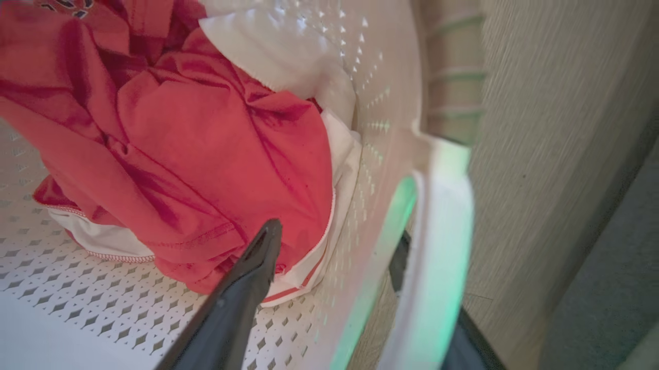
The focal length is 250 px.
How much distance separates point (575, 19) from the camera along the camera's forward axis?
16.0 cm

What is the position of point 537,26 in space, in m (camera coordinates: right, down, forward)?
(0.142, -0.107, 0.165)

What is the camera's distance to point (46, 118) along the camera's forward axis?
13.2cm

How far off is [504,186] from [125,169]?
259mm

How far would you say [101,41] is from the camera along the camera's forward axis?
0.460 ft

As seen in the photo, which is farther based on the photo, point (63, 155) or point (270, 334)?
point (270, 334)

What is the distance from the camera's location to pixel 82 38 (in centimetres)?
13.8

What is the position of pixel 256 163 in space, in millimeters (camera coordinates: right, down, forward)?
(-45, -13, 159)

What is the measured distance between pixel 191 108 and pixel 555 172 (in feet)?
0.85

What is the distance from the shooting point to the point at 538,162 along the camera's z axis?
18.5cm

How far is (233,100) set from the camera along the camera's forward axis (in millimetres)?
160

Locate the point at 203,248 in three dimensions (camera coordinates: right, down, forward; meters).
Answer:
(-0.077, 0.040, 0.155)

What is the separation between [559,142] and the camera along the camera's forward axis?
0.18m

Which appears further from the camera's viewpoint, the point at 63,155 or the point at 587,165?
the point at 587,165

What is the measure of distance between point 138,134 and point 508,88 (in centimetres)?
24.9

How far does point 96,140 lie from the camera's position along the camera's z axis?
0.14 m

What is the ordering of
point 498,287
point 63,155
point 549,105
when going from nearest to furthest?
1. point 63,155
2. point 549,105
3. point 498,287

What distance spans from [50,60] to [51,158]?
0.05 m

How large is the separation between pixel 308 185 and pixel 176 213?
3.16 inches

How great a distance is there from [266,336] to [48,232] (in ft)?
0.69

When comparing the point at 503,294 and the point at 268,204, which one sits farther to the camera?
the point at 503,294

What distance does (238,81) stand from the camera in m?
0.16

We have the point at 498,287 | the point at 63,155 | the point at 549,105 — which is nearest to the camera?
the point at 63,155
